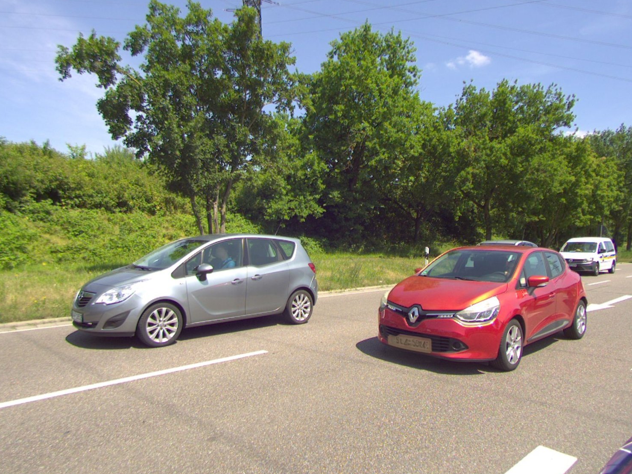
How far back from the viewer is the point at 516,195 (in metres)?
25.1

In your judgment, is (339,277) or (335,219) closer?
(339,277)

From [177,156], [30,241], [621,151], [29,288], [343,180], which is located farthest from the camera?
[621,151]

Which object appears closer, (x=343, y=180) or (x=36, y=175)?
(x=36, y=175)

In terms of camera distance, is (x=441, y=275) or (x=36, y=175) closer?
(x=441, y=275)

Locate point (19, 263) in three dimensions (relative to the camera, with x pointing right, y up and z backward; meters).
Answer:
(-9.52, -0.81, -13.07)

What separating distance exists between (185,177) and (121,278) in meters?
6.42

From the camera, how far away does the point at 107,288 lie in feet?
18.6

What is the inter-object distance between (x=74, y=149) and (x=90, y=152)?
0.84 m

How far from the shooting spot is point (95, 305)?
5571 mm

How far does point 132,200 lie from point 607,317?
2042 cm

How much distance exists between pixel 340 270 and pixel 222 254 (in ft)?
24.0

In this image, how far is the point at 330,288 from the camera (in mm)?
12606

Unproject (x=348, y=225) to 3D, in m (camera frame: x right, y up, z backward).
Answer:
(2.08, 0.69, -27.67)

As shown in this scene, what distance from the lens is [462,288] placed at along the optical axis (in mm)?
5312

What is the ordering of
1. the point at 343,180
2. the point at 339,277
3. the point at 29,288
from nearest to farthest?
the point at 29,288 → the point at 339,277 → the point at 343,180

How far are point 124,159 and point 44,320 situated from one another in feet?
64.2

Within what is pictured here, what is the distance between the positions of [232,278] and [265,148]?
8.19m

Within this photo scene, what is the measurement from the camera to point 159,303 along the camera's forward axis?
19.1 feet

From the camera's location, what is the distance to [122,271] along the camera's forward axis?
6.11 metres

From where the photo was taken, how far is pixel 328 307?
9.44 m

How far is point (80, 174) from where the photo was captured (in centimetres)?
2007

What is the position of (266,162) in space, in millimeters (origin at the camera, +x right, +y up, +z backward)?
(-1645, 2337, -13861)
